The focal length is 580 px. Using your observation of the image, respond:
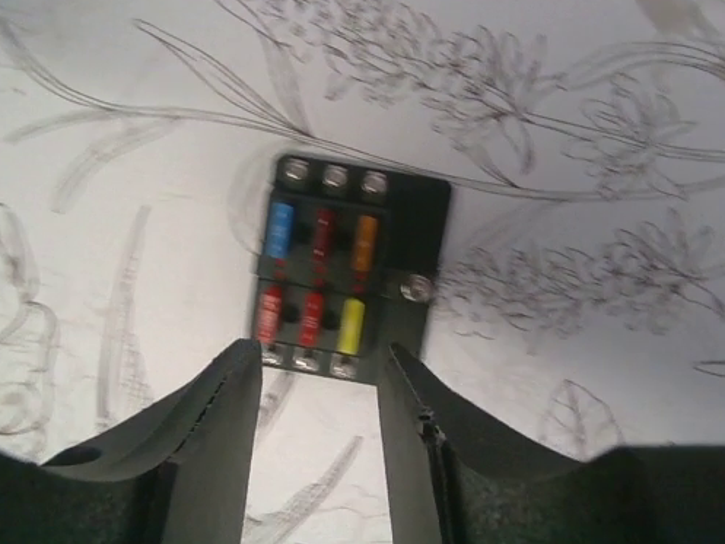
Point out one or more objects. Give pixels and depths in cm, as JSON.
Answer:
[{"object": "desk", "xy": [31, 107], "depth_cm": 22.6}]

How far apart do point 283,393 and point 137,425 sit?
0.156 metres

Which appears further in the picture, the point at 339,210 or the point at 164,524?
the point at 339,210

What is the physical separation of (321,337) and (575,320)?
0.332ft

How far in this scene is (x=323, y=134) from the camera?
0.225 metres

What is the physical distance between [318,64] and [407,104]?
3.8cm

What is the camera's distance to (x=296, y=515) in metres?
0.246

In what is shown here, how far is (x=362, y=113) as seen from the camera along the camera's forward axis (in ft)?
0.734

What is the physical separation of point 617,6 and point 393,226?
0.115 metres

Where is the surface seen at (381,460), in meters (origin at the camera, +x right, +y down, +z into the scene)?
(0.008, 0.080, 0.242)

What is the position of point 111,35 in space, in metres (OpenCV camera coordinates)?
(-0.099, -0.094, 0.222)

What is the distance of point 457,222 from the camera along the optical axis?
229 millimetres

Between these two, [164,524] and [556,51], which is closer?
[164,524]

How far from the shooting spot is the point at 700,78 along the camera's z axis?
0.220 meters

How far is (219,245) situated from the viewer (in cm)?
23.2

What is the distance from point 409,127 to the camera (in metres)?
0.224

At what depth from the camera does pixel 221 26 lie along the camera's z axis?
0.724 feet
